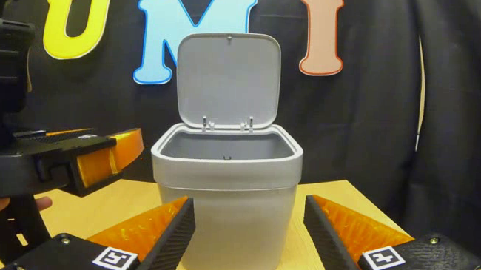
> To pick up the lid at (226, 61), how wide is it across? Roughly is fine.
around 19 centimeters
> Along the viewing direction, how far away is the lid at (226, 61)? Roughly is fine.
around 42 centimeters
